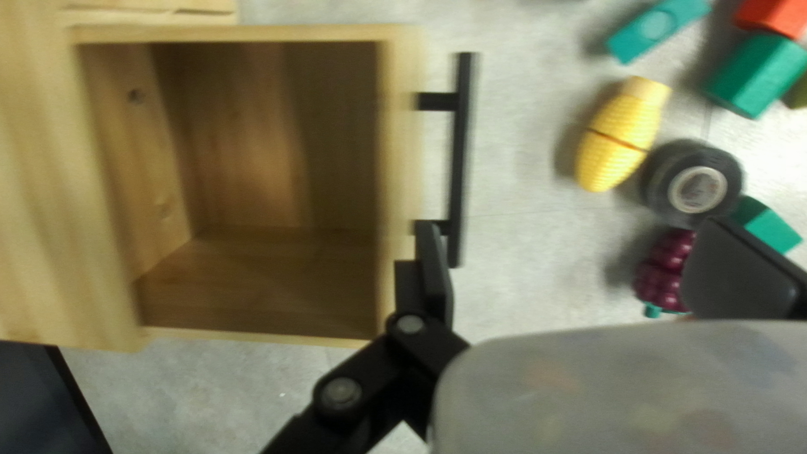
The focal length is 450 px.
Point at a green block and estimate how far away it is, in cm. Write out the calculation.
Pixel: (766, 67)
Opposite edges: (735, 52), (782, 95)
Apparent size = √((782 − 735)² + (95 − 52)²) = 64 px
Real size ≈ 3.6 cm
Distance = focal length × real size / apparent size = 450 × 3.6 / 64 = 25.3 cm
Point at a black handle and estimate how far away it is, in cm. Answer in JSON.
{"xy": [433, 101], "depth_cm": 24.5}
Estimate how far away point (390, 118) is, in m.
0.19
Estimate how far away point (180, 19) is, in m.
0.26
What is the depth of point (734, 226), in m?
0.14
